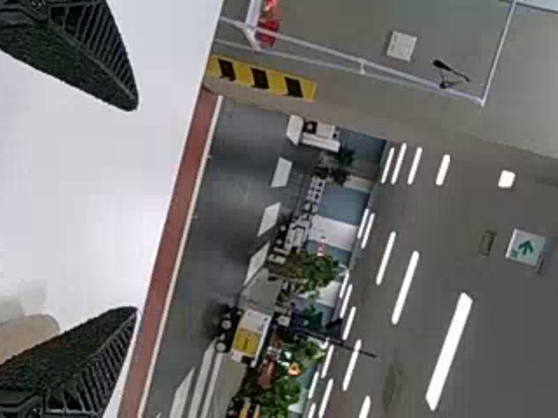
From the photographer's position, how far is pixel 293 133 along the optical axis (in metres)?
7.453

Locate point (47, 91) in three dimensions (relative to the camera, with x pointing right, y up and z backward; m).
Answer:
(-0.180, 0.092, -0.296)

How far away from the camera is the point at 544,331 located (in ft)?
8.238

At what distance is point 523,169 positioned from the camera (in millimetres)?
2258

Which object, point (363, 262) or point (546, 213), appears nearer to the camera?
point (546, 213)

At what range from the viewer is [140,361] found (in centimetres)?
301.7

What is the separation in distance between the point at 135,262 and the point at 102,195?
5.57 inches

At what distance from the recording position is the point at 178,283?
3.391 meters

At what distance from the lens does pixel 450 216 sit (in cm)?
505.7

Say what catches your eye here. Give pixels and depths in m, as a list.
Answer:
- towel (13, 340): 0.312 m

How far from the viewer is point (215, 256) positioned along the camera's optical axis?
14.311 feet

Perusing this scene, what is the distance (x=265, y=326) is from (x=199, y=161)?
3322 millimetres

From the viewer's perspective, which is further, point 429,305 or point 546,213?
point 429,305

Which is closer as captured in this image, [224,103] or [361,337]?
[224,103]

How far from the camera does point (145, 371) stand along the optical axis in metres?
3.153

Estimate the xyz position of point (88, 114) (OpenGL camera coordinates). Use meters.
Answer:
(-0.173, 0.086, -0.345)

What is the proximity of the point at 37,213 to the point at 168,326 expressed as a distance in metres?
3.392

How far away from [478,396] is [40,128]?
3726 millimetres
